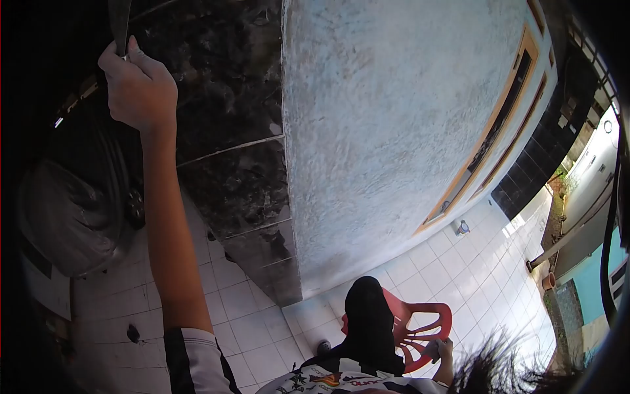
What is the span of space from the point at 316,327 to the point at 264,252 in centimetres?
117.3

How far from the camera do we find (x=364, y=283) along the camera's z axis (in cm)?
73.8

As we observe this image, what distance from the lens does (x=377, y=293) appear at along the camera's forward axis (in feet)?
2.246

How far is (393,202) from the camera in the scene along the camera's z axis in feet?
2.423

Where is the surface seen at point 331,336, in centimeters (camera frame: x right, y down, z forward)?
(4.3, 106.6, 133.7)

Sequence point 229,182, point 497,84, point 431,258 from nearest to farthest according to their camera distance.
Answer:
point 229,182, point 497,84, point 431,258

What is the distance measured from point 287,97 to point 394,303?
126.3 centimetres

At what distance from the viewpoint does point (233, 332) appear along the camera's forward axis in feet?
4.354

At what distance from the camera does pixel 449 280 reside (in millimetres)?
1692

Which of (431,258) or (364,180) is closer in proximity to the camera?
(364,180)

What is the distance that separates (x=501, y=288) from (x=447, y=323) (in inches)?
72.83

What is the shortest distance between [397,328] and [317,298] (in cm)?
79.8

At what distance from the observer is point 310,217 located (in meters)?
0.555

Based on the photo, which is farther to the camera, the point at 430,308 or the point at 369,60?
the point at 430,308

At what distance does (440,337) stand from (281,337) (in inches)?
48.64

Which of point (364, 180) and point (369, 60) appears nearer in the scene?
point (369, 60)

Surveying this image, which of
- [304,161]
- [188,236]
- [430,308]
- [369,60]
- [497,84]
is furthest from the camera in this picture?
[430,308]

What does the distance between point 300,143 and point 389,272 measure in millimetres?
1687

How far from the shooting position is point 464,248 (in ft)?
6.223

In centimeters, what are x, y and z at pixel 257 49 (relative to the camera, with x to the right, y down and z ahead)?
(-8.6, -19.1, 18.9)

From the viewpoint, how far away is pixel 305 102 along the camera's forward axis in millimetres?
288

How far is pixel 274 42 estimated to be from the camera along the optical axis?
7.50 inches

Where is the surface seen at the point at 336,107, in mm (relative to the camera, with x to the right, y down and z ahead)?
(18, -160, 317)
